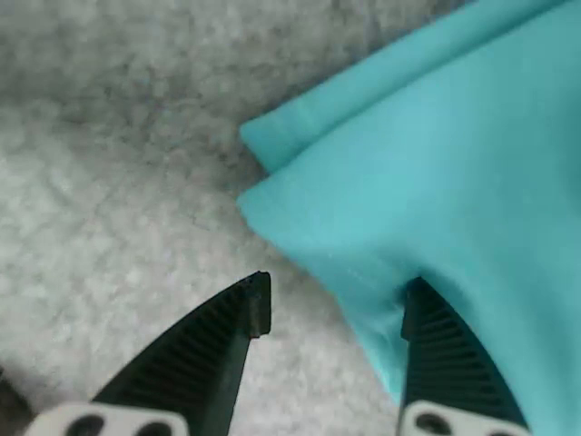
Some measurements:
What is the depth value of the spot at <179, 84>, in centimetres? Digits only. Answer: 9.8
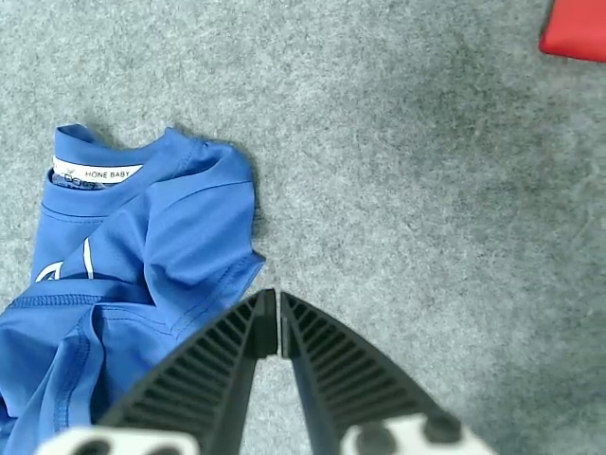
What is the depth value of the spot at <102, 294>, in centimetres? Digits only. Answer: 27.0
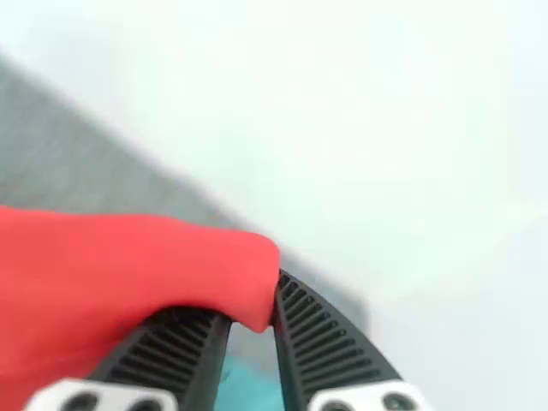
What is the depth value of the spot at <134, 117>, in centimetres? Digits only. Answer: 51.4
